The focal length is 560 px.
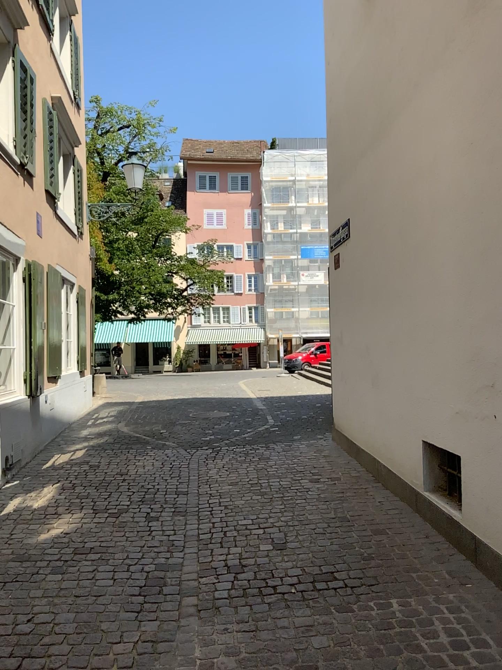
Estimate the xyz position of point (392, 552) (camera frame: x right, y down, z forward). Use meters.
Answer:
(0.88, 1.37, 3.49)

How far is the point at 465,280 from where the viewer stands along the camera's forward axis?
3.34m

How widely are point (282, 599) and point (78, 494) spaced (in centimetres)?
262

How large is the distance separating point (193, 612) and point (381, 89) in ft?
13.8

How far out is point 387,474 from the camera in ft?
16.2

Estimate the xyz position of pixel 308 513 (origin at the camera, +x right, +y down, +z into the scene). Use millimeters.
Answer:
(433, 1377, 4285)

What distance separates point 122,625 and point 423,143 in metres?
3.49

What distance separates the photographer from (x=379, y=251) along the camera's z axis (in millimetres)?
4957

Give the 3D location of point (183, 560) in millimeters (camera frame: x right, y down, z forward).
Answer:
(-434, 1427, 3518)

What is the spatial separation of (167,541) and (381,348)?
8.03 ft

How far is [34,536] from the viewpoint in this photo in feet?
12.9

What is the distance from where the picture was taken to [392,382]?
469cm

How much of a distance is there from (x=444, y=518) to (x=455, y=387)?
96cm

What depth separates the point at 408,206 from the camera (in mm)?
4234

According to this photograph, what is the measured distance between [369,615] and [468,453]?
3.69 ft

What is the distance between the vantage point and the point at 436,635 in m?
2.57

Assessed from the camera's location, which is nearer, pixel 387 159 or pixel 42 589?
pixel 42 589

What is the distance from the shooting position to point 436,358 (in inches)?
149

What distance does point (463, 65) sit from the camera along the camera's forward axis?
329cm
